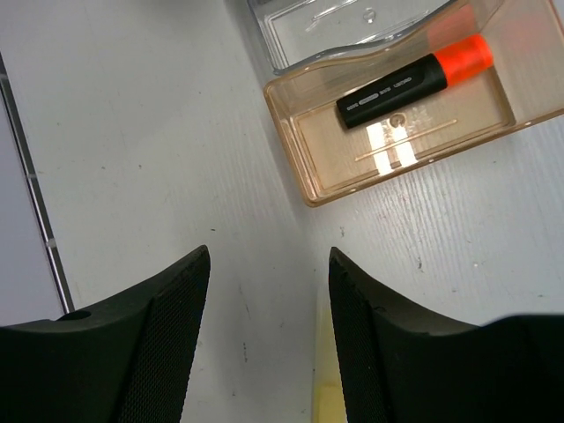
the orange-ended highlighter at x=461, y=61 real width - 0.025 meters.
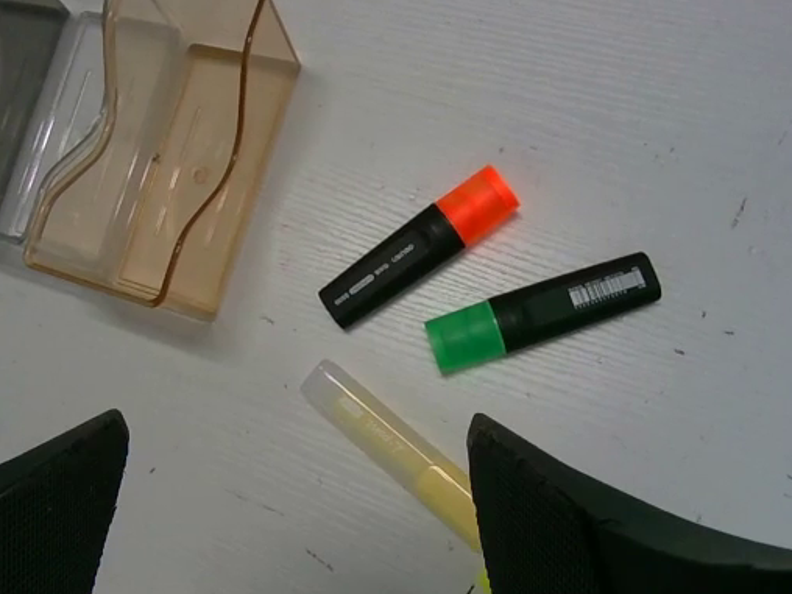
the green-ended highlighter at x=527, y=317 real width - 0.026 meters.
